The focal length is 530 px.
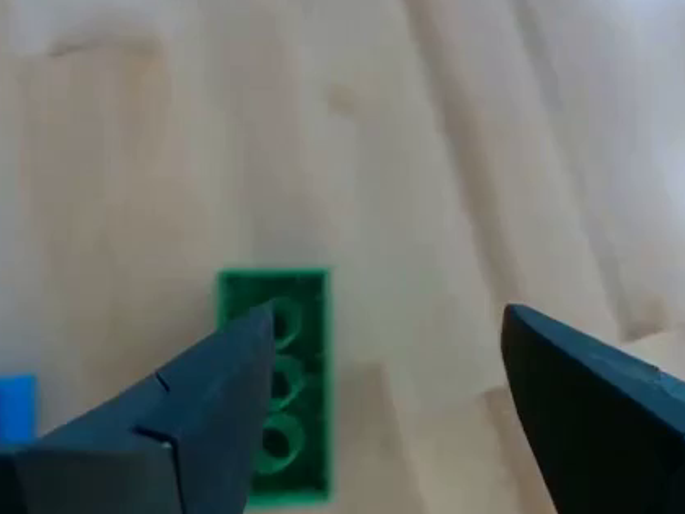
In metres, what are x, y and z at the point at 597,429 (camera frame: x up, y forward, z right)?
(-0.024, 0.074, 0.036)

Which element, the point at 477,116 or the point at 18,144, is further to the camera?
the point at 477,116

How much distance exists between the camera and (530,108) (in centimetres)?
19.2

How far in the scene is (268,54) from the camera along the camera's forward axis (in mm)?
179

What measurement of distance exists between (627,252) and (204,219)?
14.9cm

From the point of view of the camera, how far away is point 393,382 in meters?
0.172

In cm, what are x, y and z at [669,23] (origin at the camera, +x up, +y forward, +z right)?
(9.4, 20.7, 13.1)

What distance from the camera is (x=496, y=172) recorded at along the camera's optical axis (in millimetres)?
187

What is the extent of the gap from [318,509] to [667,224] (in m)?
0.160

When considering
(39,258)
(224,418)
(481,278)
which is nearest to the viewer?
(224,418)

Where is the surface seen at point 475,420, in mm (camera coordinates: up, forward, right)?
(-53, 175, 44)

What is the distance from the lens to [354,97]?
18.2 centimetres

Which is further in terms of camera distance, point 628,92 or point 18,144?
point 628,92

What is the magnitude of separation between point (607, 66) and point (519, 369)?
0.508ft

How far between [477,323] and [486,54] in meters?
0.098

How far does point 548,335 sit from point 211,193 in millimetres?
116

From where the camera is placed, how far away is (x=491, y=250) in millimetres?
183

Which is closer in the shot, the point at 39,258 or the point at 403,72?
the point at 39,258

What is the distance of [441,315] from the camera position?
17.7 centimetres

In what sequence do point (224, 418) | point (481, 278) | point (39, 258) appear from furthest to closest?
point (481, 278) > point (39, 258) > point (224, 418)

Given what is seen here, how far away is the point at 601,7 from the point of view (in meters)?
0.203

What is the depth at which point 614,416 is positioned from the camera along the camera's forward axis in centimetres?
7.0

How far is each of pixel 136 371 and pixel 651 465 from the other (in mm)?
138
